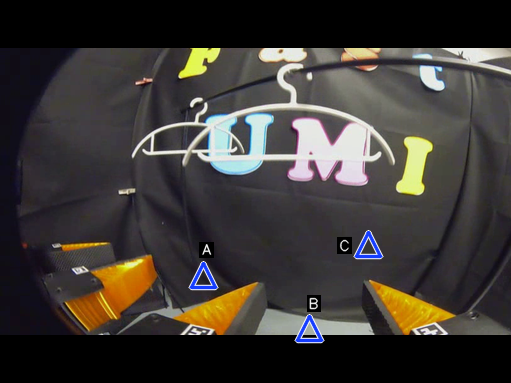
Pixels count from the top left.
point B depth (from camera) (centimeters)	89.1
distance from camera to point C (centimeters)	79.8
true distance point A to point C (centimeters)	96.4
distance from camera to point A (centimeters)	112.0
